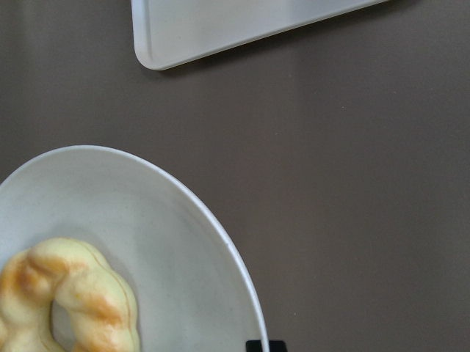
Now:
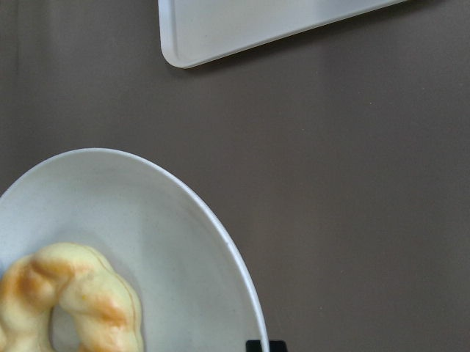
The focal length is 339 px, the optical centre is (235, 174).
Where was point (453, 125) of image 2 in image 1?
[423, 130]
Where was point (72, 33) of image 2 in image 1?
[45, 33]
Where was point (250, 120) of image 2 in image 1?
[224, 124]
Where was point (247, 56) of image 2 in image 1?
[221, 58]
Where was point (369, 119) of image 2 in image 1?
[341, 124]
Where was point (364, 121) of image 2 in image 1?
[337, 125]
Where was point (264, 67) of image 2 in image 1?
[237, 70]
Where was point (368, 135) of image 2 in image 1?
[340, 139]
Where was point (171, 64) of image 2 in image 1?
[145, 66]
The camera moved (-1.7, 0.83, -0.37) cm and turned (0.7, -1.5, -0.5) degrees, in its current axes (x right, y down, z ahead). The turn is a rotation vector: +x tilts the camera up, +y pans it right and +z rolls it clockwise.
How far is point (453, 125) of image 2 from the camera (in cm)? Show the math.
Same point in image 1: (423, 130)
Lens distortion: small
With the camera's turn undone = (423, 130) rotated by (-0.7, 1.5, 0.5) degrees = (435, 135)
Parallax in x = 435 − 453 = -18 px
Pixels from centre = 435 − 235 = 200 px
Depth = (focal length × move right − pixels from centre × move ahead) ÷ parallax = (339 × (-1.7) − 200 × (-0.37)) ÷ (-18) = (-576.3 − (-74)) ÷ (-18) = -502.3 ÷ (-18) = 27.9 cm
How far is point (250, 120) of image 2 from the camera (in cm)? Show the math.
Same point in image 1: (224, 124)
Lens distortion: small
With the camera's turn undone = (224, 124) rotated by (-0.7, 1.5, 0.5) degrees = (233, 128)
Parallax in x = 233 − 250 = -17 px
Pixels from centre = 233 − 235 = -2 px
Depth = (focal length × move right − pixels from centre × move ahead) ÷ parallax = (339 × (-1.7) − (-2) × (-0.37)) ÷ (-17) = (-576.3 − 0.74) ÷ (-17) = -577.04 ÷ (-17) = 33.9 cm
